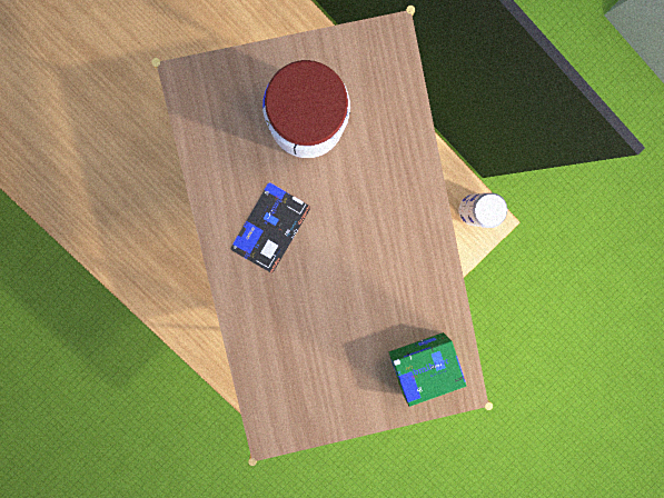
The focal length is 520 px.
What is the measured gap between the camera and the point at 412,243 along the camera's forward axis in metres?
0.578

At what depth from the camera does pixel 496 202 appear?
1075 millimetres

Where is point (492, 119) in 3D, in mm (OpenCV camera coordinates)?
(444, -359, 1421)

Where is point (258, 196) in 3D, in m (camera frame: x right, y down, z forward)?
(-0.080, -0.058, 0.565)

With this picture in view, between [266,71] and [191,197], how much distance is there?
158mm

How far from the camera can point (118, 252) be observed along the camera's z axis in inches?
45.48

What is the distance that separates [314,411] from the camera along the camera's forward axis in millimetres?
589

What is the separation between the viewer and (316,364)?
58.5 centimetres

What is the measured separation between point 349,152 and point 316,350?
224 millimetres

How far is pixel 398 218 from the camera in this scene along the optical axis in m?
0.575

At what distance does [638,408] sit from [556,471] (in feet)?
1.328

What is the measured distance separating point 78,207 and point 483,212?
2.885 ft

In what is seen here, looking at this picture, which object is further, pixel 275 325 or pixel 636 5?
pixel 636 5

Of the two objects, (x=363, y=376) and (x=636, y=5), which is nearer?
(x=363, y=376)

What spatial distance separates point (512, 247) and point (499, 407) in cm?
61.7

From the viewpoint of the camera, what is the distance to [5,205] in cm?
182.8

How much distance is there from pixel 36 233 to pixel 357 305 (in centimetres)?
166.5

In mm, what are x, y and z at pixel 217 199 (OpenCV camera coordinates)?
(-125, -54, 564)

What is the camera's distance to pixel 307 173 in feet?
1.856

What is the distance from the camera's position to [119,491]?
193.8cm
